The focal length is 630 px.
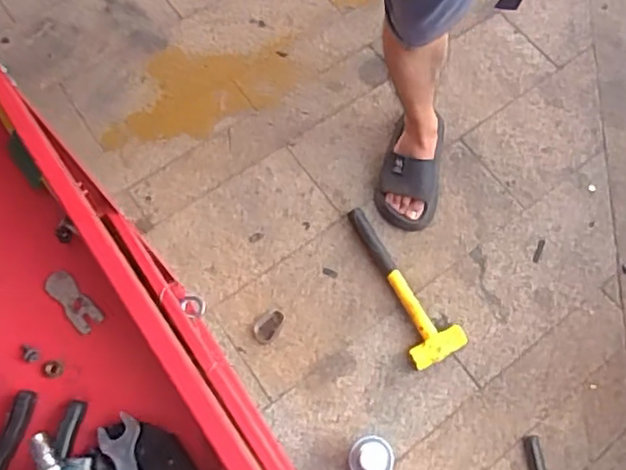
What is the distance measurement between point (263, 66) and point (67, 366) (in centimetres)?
94.7

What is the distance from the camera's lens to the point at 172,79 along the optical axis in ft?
4.214

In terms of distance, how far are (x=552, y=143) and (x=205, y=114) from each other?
2.284 ft

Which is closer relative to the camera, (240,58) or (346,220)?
(346,220)

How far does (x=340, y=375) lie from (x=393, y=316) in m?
0.134

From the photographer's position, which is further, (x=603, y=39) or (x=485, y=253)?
(x=603, y=39)

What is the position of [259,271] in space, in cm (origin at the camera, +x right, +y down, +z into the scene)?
(-9.4, 6.4, 115.5)

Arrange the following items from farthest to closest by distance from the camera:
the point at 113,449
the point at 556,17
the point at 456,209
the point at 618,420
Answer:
the point at 556,17 → the point at 456,209 → the point at 618,420 → the point at 113,449

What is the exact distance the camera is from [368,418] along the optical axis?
1.059 metres

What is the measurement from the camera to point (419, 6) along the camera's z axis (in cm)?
75.3

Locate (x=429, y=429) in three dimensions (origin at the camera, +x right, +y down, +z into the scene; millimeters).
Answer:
(193, 316, 1048)

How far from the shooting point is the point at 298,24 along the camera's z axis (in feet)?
4.373

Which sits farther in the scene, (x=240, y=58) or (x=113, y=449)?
(x=240, y=58)

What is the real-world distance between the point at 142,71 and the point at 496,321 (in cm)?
85.1

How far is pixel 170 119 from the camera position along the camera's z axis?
1.261 meters

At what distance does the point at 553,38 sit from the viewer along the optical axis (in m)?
1.285

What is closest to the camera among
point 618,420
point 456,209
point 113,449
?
point 113,449

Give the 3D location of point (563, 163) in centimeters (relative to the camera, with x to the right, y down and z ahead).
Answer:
(49.3, -14.0, 119.3)

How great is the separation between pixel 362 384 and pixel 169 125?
61.7 centimetres

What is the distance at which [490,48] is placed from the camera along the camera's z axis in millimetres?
1287

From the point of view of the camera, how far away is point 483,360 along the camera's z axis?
1.081 meters

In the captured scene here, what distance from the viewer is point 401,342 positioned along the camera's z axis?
43.23 inches

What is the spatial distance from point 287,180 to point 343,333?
1.017 ft
